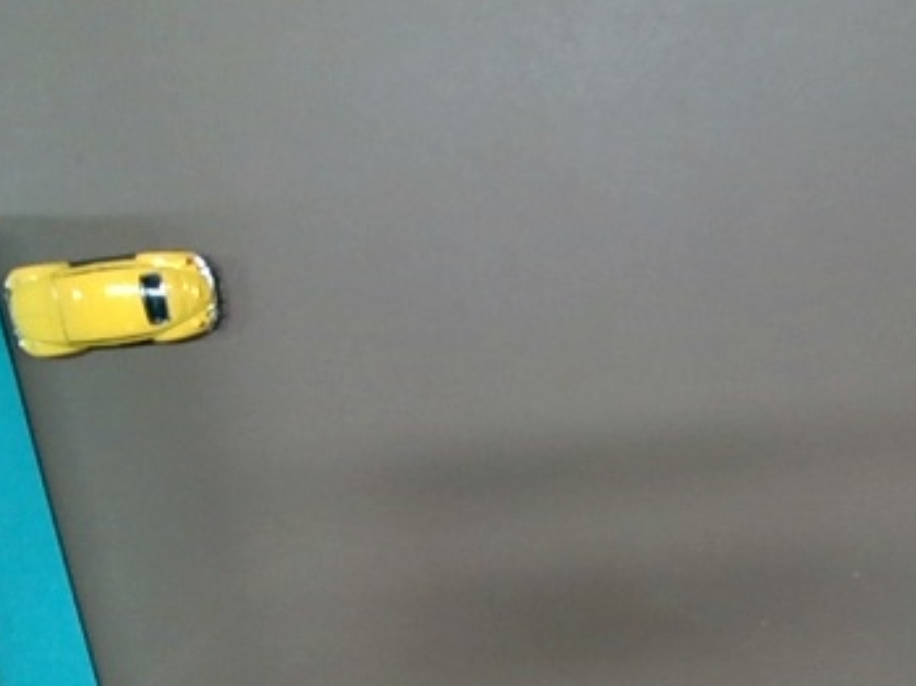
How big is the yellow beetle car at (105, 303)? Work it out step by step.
Physical size: about 10.5 cm
Endpoints: (11, 315), (216, 289)
Size in pixels = sqrt((216 - 11)^2 + (315 - 289)^2) = 207 px
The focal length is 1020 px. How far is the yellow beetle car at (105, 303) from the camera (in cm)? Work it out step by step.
Distance from the camera = focal length * physical size / size in pixels = 1020 * 10.5 / 207 = 51.7 cm
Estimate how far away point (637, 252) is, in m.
0.53
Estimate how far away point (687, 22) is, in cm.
50.2
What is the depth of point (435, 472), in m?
0.56
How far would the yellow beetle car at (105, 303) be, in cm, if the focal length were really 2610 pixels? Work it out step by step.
Distance from the camera = focal length * physical size / size in pixels = 2610 * 10.5 / 207 = 132.4 cm
